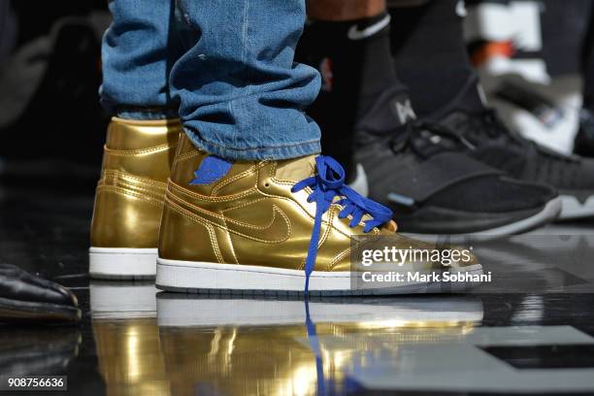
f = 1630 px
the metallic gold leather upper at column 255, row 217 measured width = 0.3 feet
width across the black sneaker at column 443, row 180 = 0.4 feet
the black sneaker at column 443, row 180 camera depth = 5.9 feet
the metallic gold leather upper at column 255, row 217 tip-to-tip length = 0.9 feet
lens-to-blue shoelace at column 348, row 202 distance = 4.7 feet
